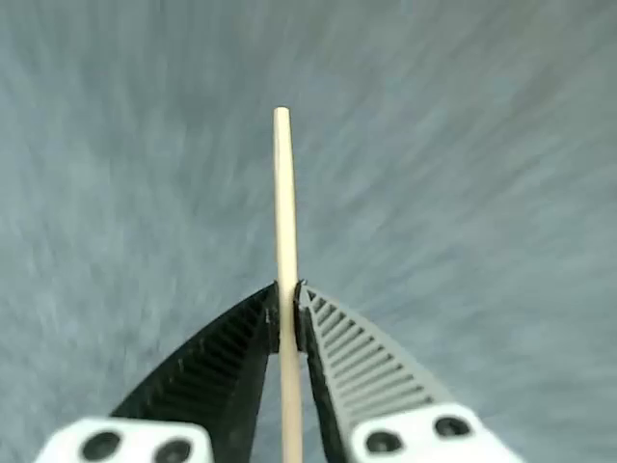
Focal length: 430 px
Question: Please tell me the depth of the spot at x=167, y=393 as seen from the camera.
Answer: The distance between the lens and the spot at x=167, y=393 is 3.4 inches.

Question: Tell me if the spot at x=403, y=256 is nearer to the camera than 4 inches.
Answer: No.

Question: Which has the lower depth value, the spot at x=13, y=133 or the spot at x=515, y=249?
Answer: In the comparison between the spot at x=13, y=133 and the spot at x=515, y=249, the closer to the camera is the spot at x=515, y=249.

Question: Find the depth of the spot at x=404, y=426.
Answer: In camera coordinates, the spot at x=404, y=426 has a depth of 2.9 inches.

